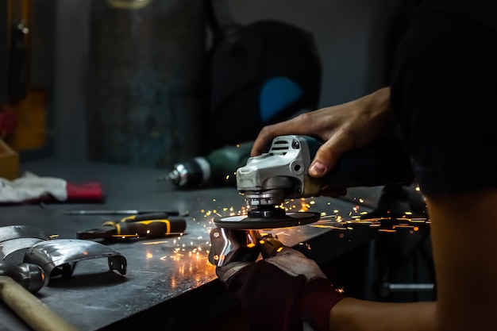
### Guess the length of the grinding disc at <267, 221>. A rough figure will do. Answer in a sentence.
The maximum extent of the grinding disc at <267, 221> is roughly 5 inches.

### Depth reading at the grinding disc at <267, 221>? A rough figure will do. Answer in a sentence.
Looking through the camera, the grinding disc at <267, 221> is about 44 inches away.

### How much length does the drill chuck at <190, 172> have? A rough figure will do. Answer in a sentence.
In real life, the drill chuck at <190, 172> is about 3 inches long.

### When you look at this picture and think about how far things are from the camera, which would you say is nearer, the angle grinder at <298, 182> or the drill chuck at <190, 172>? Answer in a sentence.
Of the drill chuck at <190, 172> and the angle grinder at <298, 182>, the one nearer the lens is the angle grinder.

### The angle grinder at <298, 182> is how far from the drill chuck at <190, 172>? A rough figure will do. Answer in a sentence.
The distance separating the drill chuck at <190, 172> and the angle grinder at <298, 182> is roughly 24 inches.

